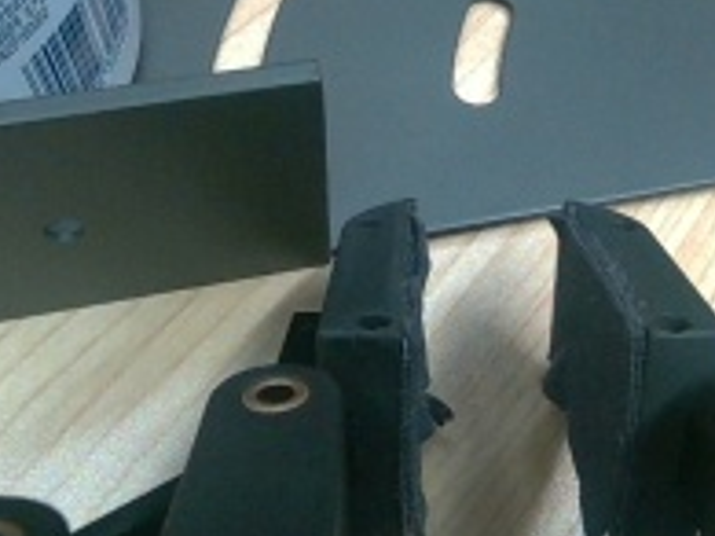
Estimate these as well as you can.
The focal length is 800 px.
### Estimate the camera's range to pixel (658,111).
5.2 inches.

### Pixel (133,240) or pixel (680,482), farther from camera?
Pixel (133,240).

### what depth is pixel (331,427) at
2.6 inches.

